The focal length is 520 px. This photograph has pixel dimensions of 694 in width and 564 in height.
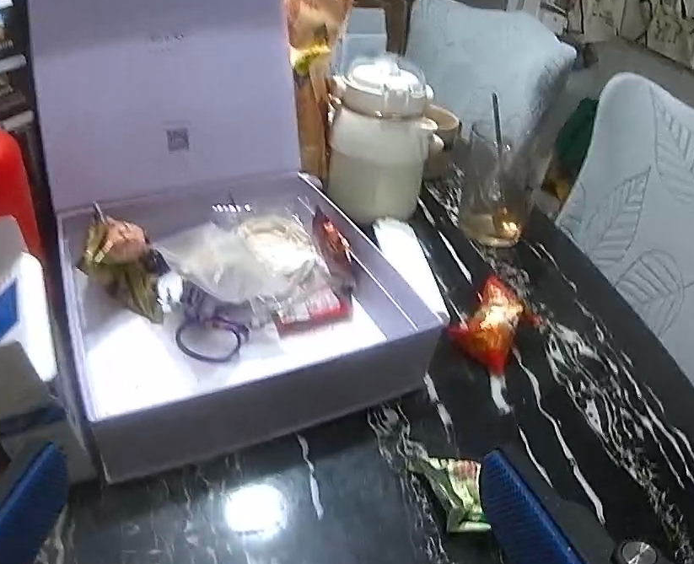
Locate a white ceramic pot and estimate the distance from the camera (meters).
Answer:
(381, 140), 0.456 meters

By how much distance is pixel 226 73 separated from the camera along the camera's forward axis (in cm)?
41.1

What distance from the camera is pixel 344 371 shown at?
0.997 ft

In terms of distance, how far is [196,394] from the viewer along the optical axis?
0.254 metres

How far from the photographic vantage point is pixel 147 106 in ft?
1.265

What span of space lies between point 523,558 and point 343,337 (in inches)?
11.74

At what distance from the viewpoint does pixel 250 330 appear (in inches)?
14.83

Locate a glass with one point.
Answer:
(495,195)

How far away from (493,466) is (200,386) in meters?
0.256

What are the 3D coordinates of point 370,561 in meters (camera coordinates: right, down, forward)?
(0.017, 0.150, 0.252)

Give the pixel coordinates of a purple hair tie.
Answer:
(210,340)

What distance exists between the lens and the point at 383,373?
32.5cm

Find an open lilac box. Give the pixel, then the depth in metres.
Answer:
[137,439], 0.252 metres

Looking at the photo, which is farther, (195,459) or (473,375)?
(473,375)

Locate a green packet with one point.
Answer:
(449,481)

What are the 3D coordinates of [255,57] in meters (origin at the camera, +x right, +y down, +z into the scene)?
(-0.075, -0.198, 0.420)

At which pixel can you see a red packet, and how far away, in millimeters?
(488, 321), 382 millimeters

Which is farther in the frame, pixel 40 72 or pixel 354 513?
pixel 40 72

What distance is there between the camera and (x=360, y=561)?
251 millimetres

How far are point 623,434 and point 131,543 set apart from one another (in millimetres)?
347

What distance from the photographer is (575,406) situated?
1.186ft

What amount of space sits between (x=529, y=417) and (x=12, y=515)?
341 mm

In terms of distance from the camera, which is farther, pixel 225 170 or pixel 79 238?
pixel 225 170
